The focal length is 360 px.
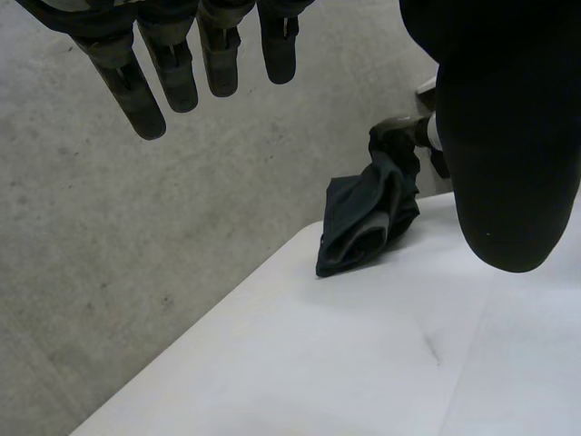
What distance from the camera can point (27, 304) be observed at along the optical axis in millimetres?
549

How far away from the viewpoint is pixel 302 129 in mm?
1047

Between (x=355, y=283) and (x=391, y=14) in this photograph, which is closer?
(x=355, y=283)

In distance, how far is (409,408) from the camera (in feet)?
1.018

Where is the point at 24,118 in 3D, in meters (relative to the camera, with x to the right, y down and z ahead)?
(-0.439, -0.169, 0.580)

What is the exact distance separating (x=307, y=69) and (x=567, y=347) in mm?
1011

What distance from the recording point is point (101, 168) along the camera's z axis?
2.135ft

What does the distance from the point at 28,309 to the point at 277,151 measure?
645 mm

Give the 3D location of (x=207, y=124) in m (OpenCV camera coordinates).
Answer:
(-0.194, -0.222, 0.822)

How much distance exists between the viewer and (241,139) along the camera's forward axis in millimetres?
886

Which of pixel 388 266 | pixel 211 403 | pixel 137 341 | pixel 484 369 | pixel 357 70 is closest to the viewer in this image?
pixel 484 369

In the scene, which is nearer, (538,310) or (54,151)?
(538,310)

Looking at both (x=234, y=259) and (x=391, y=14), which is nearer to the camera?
(x=234, y=259)

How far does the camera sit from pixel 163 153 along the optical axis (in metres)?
0.740

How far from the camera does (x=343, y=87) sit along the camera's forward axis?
1222mm

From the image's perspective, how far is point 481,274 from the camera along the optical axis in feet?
1.413

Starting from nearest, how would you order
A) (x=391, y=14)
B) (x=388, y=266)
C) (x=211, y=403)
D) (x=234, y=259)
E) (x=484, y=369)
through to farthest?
(x=484, y=369) < (x=211, y=403) < (x=388, y=266) < (x=234, y=259) < (x=391, y=14)

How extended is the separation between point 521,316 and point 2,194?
0.715m

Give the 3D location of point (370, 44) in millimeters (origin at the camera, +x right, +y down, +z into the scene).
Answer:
(313, -695, 1398)

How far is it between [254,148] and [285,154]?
108 mm

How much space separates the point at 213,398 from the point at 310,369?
139 millimetres

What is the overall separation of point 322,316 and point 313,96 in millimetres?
792

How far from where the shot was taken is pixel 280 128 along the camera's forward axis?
3.241 feet
